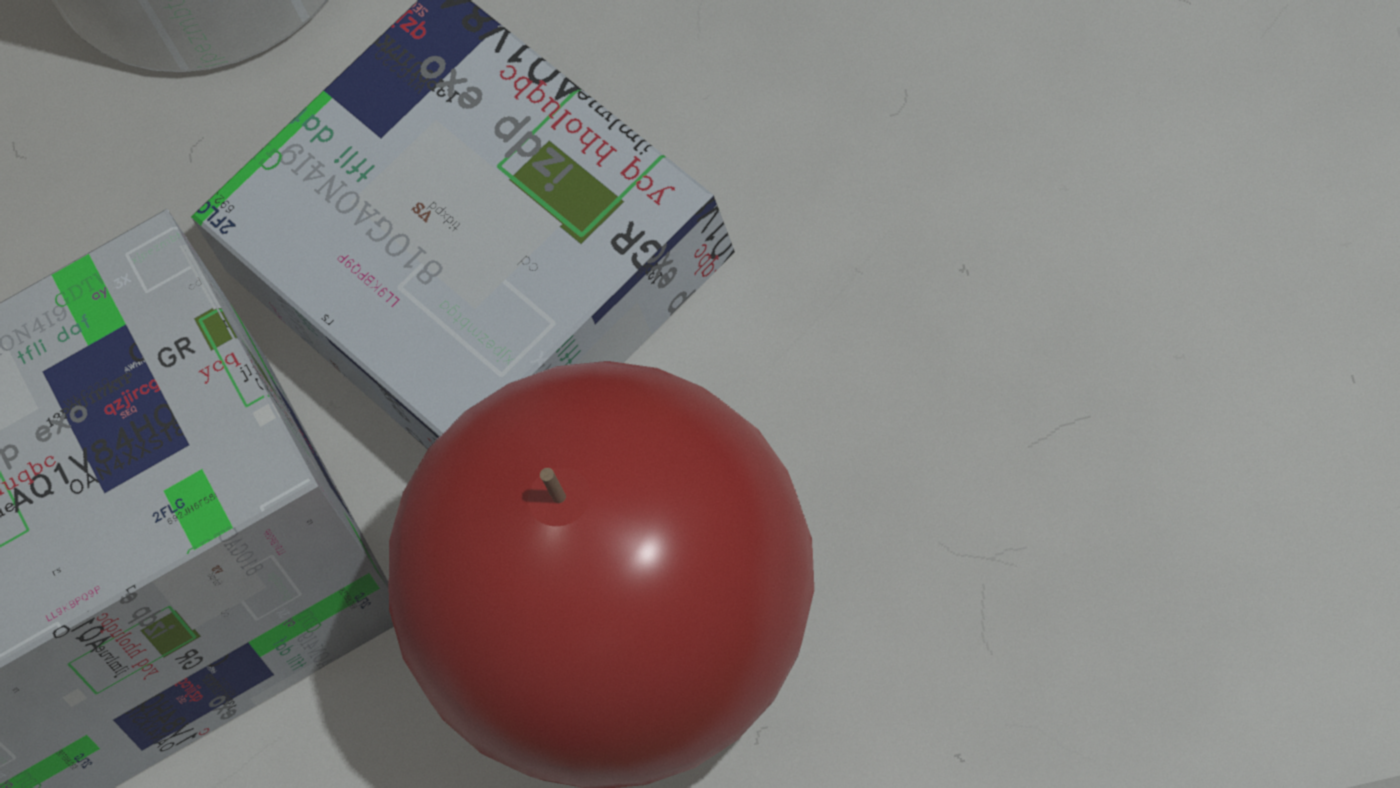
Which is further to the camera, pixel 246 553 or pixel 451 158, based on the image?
pixel 451 158

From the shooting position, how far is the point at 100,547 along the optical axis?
678 mm

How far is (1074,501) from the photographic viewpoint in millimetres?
721

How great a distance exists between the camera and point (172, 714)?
0.719m

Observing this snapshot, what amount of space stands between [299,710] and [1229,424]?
19.3 cm

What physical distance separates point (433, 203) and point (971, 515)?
126 mm

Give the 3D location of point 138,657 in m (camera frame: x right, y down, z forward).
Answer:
(-0.106, 0.050, 0.695)

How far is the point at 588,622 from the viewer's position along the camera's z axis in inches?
25.74

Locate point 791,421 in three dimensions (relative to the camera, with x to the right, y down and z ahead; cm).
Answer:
(1.8, 0.6, 74.0)

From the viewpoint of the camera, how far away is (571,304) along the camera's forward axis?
2.393 feet

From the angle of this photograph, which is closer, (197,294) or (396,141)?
(197,294)

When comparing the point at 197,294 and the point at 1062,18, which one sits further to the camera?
the point at 1062,18

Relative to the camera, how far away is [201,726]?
729mm

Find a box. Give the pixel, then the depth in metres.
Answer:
(461, 221), 0.742 metres

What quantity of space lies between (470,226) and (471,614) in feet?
0.359

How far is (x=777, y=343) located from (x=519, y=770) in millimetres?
115

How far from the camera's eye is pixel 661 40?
2.570ft

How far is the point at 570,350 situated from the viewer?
2.398 ft
